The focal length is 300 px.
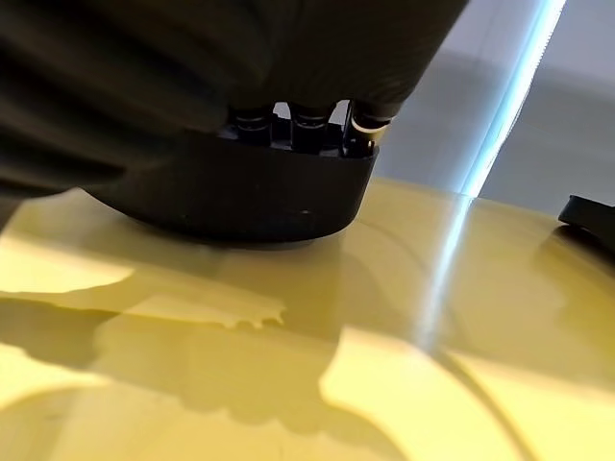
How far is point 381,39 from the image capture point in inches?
2.74

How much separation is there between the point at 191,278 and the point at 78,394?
4.8cm

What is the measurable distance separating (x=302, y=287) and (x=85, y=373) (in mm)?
75

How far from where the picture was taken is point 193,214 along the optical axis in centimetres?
12.5

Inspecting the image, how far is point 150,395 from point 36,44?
3.19 inches

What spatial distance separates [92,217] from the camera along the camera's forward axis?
0.137 meters

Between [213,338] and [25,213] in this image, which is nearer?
[213,338]

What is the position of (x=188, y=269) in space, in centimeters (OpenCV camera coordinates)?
(-4.1, 0.9, 11.9)

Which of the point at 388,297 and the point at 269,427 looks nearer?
the point at 269,427

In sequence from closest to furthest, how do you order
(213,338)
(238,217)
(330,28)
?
(330,28), (213,338), (238,217)

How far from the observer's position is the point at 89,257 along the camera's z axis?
0.368 ft

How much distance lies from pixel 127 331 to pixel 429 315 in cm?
10.7

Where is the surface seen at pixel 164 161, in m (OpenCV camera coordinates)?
(-0.030, -0.019, 0.070)

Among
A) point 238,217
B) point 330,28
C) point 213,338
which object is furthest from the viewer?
point 238,217

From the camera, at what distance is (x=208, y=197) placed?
0.398ft

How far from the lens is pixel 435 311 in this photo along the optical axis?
123mm

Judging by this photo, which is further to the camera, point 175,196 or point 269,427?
point 175,196

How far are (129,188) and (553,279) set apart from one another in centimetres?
22.4

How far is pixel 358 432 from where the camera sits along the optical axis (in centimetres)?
8.7

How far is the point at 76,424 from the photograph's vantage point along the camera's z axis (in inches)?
2.91

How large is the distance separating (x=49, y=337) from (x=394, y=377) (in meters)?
0.109

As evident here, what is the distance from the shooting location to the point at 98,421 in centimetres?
7.6

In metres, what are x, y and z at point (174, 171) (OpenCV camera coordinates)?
(-0.045, -0.028, 0.116)
